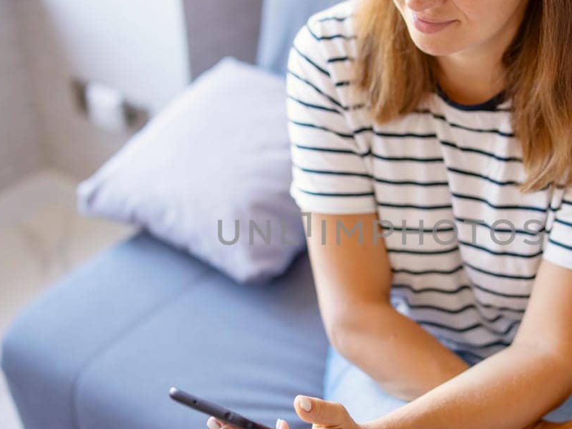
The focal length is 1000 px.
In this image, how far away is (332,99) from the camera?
114 centimetres

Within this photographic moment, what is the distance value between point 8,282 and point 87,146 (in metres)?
0.34

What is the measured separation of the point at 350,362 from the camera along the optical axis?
118cm

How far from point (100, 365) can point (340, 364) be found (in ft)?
1.10

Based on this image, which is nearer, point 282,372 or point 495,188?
point 495,188

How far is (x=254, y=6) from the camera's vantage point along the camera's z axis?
2036 millimetres

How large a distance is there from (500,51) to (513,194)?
16 centimetres

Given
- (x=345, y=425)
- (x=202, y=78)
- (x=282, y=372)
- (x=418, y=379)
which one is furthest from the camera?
(x=202, y=78)

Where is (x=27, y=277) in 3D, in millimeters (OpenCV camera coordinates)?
(-524, 128, 2095)

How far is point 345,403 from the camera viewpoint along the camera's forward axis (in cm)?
117

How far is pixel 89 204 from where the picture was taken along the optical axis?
1.58 meters

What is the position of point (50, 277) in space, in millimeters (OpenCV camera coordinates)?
(-478, 128, 2090)

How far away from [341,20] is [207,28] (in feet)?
2.61

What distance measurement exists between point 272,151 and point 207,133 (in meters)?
0.11

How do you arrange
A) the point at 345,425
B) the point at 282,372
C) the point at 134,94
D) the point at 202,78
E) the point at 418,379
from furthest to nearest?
the point at 134,94, the point at 202,78, the point at 282,372, the point at 418,379, the point at 345,425

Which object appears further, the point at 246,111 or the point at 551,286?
the point at 246,111

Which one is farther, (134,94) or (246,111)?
(134,94)

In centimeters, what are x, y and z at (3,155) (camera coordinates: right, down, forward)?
(-61, -13, 223)

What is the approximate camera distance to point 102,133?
216 cm

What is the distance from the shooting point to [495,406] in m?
1.01

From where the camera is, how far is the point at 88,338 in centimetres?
141

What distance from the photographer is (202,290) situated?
4.84 ft

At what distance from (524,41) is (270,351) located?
1.85 feet
